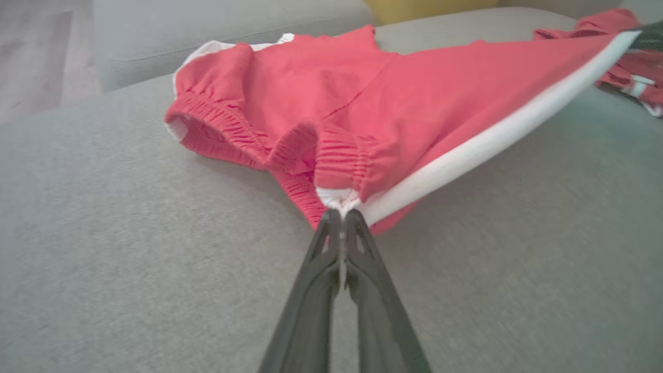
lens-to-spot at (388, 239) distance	17cm
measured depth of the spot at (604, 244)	18cm
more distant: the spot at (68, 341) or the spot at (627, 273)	The spot at (627, 273)
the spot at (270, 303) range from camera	15cm
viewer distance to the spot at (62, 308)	15cm
